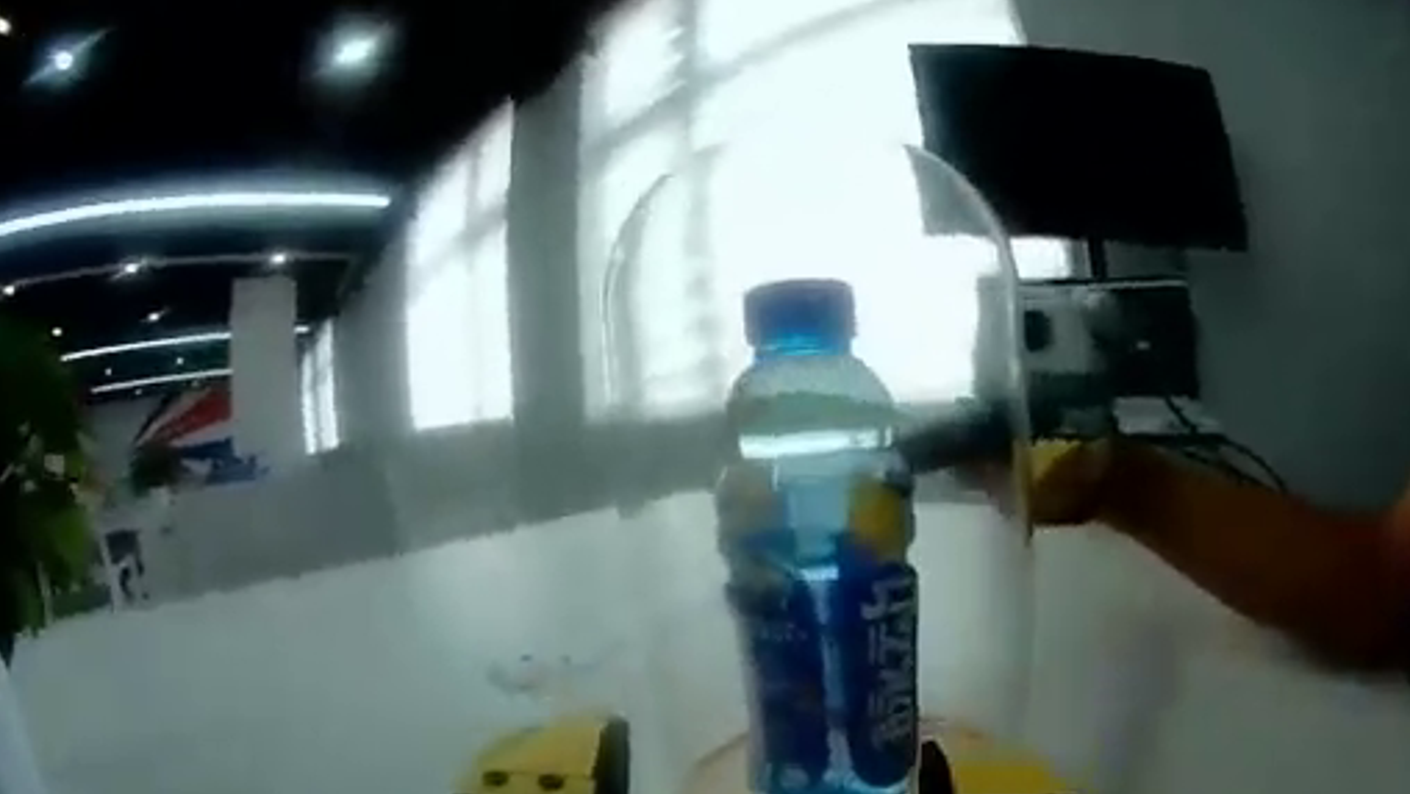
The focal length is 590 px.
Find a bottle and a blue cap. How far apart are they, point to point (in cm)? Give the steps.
Bottle: at (817, 487), depth ≈ 18.5 cm
Blue cap: at (806, 306), depth ≈ 19.1 cm
Gap across the image ≈ 6.0 cm
Depth gap = 19.1 − 18.5 = 0.6 cm
Total distance = √(gap across the image² + depth gap²) = √(6.0² + 0.6²) = 6.0 cm
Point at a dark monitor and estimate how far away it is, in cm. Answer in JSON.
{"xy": [1083, 145], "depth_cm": 81.9}
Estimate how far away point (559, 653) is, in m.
0.456
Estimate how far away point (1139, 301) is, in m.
0.927
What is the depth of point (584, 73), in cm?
220.2
